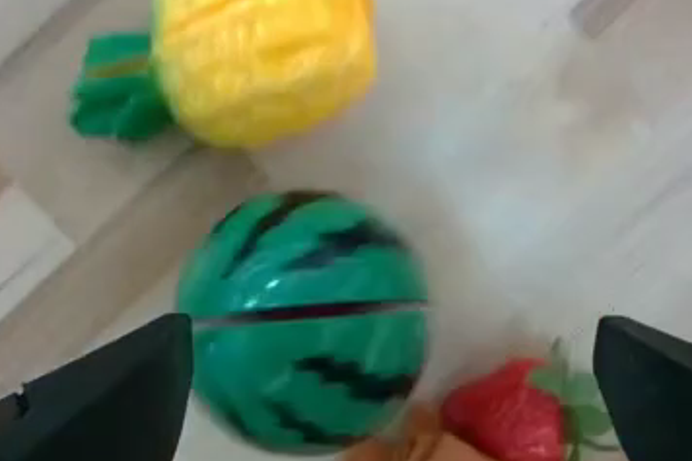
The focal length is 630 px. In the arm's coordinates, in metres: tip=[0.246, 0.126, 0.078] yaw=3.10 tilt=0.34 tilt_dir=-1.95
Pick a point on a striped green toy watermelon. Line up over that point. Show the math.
Striped green toy watermelon: pixel (302, 284)
Going straight down, the gripper lands at: (373, 316)
Error right in the picture ≈ -0.015 m
Error up in the picture ≈ 0.007 m
Picture right, in the arm's axes = (cos(yaw), sin(yaw)) = (cos(3.10), sin(3.10)) = (-0.999, 0.042)
Picture up, in the arm's axes = (-sin(yaw), cos(yaw)) = (-0.042, -0.999)
Move = error right × picture right + error up × picture up = -0.015 × (-0.999, 0.042) + 0.007 × (-0.042, -0.999) = (0.015, -0.008) m
New position = tip + move = (0.246, 0.126) + (0.015, -0.008) = (0.261, 0.118) m
Length of the move = √(0.015² + (-0.008)²) = 0.017 m
Already lined up (within 0.02 m)? 0.017 < 0.02, so yes
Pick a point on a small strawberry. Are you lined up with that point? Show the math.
Small strawberry: pixel (525, 413)
Going straight down, the gripper lands at: (373, 316)
Error right in the picture ≈ 0.045 m
Error up in the picture ≈ -0.031 m
Picture right, in the arm's axes = (cos(yaw), sin(yaw)) = (cos(3.10), sin(3.10)) = (-0.999, 0.042)
Picture up, in the arm's axes = (-sin(yaw), cos(yaw)) = (-0.042, -0.999)
Move = error right × picture right + error up × picture up = 0.045 × (-0.999, 0.042) + (-0.031) × (-0.042, -0.999) = (-0.044, 0.033) m
New position = tip + move = (0.246, 0.126) + (-0.044, 0.033) = (0.202, 0.159) m
Length of the move = √((-0.044)² + 0.033²) = 0.055 m
Lined up (within 0.02 m)? 0.055 ≥ 0.02, so no
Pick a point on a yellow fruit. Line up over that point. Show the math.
Yellow fruit: pixel (263, 8)
Going straight down, the gripper lands at: (373, 316)
Error right in the picture ≈ -0.023 m
Error up in the picture ≈ 0.065 m
Picture right, in the arm's axes = (cos(yaw), sin(yaw)) = (cos(3.10), sin(3.10)) = (-0.999, 0.042)
Picture up, in the arm's axes = (-sin(yaw), cos(yaw)) = (-0.042, -0.999)
Move = error right × picture right + error up × picture up = -0.023 × (-0.999, 0.042) + 0.065 × (-0.042, -0.999) = (0.020, -0.066) m
New position = tip + move = (0.246, 0.126) + (0.020, -0.066) = (0.266, 0.060) m
Length of the move = √(0.020² + (-0.066)²) = 0.069 m
Already lined up (within 0.02 m)? 0.069 ≥ 0.02, so no
